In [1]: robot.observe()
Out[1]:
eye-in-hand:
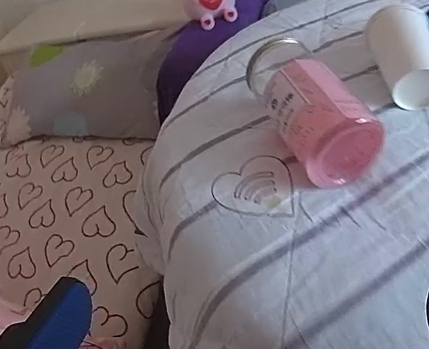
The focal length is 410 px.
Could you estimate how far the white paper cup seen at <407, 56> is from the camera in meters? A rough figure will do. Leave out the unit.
0.32
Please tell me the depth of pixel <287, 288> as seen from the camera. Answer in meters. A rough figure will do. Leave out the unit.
0.25
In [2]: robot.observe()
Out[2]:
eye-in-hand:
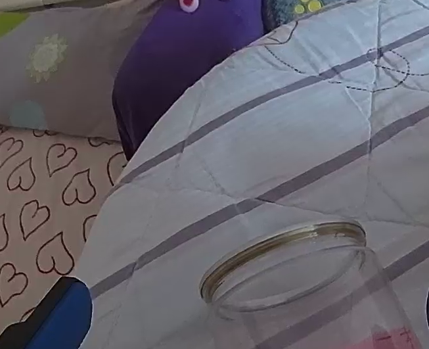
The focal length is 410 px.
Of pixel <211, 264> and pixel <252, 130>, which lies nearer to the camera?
pixel <211, 264>
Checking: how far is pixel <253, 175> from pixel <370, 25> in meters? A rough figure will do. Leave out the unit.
0.15
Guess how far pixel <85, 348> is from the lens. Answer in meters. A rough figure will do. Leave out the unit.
0.18
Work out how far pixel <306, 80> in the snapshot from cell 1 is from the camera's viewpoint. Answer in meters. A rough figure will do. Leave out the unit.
0.30
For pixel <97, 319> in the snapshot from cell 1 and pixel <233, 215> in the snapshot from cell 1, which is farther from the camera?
pixel <97, 319> in the snapshot from cell 1
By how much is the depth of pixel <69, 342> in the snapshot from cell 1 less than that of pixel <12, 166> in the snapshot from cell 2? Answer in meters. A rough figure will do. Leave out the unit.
0.78
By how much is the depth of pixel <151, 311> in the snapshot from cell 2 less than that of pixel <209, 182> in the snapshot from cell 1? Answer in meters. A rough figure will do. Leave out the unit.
0.15
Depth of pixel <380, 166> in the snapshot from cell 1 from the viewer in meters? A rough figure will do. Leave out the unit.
0.30
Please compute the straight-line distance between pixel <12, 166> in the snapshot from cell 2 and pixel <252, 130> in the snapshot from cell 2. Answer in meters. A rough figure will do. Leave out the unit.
0.82
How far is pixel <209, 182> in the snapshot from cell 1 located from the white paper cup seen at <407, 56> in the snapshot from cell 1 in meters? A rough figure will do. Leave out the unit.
0.20
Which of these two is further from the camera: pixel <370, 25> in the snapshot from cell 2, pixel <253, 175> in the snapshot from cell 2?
pixel <370, 25> in the snapshot from cell 2
